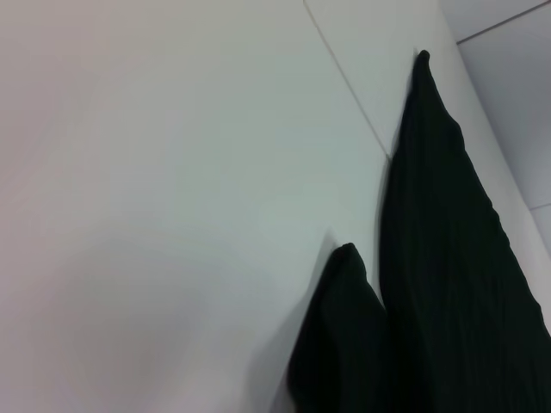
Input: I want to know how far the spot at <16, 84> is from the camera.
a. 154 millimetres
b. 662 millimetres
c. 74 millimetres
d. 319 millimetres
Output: a.
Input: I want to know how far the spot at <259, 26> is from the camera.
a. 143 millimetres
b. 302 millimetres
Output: b.
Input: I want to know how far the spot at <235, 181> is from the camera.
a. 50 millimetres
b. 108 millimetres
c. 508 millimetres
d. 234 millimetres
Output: d.
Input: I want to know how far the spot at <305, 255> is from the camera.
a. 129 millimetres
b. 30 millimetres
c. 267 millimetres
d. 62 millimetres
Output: c.
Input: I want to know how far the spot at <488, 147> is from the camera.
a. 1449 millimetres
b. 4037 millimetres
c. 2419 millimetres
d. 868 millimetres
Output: d.
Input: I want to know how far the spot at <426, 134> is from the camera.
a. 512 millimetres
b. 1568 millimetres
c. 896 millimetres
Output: a.
